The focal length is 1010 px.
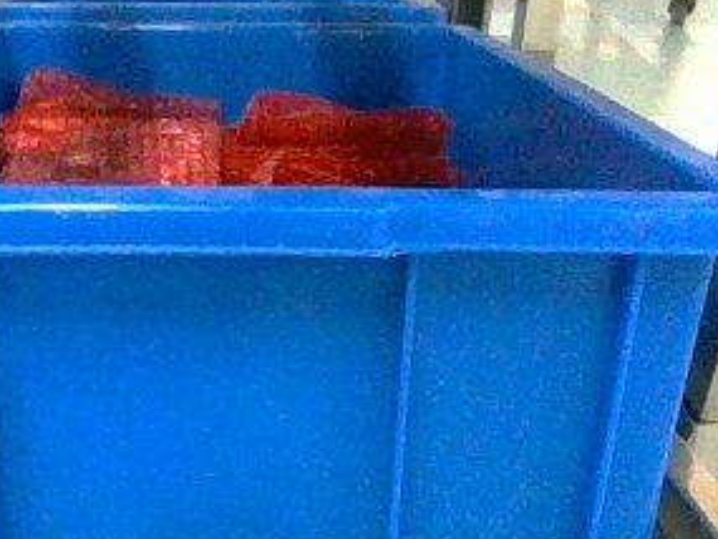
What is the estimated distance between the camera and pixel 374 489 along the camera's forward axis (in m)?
0.32

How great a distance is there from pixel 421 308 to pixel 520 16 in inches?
31.86

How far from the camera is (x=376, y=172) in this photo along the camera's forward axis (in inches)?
25.60

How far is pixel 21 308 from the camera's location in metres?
0.29

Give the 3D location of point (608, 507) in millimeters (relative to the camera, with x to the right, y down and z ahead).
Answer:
(80, 77, 333)

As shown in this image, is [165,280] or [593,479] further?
[593,479]

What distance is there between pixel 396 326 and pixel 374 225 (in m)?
0.04

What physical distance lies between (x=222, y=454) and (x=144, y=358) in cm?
4.1

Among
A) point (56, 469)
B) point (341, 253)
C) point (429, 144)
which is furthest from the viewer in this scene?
point (429, 144)

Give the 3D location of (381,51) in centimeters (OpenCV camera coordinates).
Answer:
(1.5, -15.7, 74.8)

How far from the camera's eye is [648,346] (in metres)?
0.32

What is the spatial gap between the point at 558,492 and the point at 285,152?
0.34 m

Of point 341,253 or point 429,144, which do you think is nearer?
point 341,253

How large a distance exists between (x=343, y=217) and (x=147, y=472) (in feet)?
0.35

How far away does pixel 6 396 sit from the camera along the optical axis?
0.975 feet

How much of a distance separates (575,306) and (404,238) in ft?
0.20

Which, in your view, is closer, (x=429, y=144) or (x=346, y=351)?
(x=346, y=351)

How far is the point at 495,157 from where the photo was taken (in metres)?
0.59

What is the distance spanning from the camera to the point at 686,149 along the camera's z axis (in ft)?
1.18

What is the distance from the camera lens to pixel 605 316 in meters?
0.31

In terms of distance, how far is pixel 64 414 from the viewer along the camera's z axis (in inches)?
11.86

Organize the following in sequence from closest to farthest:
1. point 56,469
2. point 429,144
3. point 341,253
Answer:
point 341,253 → point 56,469 → point 429,144

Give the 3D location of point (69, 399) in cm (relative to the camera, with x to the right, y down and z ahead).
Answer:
(-8.9, 4.0, 30.0)
